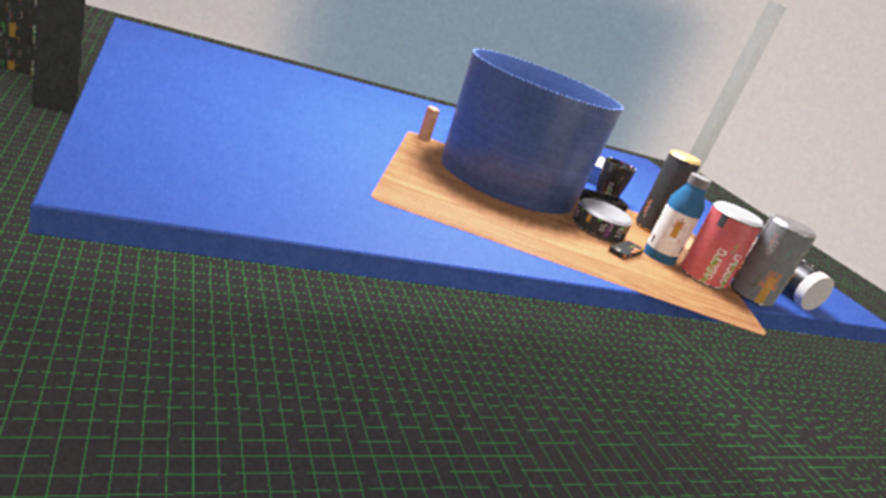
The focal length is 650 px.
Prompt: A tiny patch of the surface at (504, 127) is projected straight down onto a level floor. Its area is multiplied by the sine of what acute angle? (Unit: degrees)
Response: 2

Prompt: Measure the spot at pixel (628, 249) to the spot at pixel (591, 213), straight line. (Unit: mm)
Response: 75

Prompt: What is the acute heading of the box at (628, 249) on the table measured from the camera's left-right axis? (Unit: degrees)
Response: 50

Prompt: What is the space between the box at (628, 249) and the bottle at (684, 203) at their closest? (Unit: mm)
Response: 10

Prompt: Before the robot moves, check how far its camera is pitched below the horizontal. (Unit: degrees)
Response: 23

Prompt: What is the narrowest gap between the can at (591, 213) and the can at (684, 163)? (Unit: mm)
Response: 82

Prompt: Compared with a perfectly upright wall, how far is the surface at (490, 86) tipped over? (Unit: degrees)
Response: 2

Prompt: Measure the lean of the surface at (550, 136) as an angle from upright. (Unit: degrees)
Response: 2

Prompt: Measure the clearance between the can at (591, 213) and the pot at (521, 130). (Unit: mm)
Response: 13

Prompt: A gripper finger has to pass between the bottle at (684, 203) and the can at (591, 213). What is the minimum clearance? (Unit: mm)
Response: 33

